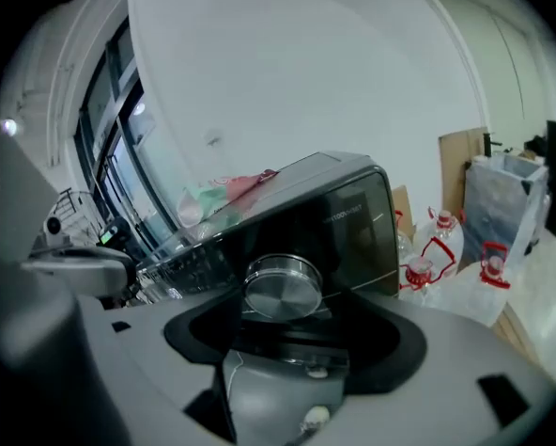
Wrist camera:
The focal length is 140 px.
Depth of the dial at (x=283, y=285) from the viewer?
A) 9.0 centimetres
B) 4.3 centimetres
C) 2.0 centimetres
A
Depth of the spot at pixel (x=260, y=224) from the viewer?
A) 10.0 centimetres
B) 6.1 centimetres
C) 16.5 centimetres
A
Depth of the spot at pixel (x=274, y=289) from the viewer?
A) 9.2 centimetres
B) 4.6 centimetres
A
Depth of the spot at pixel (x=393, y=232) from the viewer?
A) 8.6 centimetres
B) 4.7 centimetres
A
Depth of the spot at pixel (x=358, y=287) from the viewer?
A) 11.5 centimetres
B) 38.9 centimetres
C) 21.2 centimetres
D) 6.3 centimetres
A
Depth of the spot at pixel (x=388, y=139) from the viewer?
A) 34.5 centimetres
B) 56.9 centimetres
B
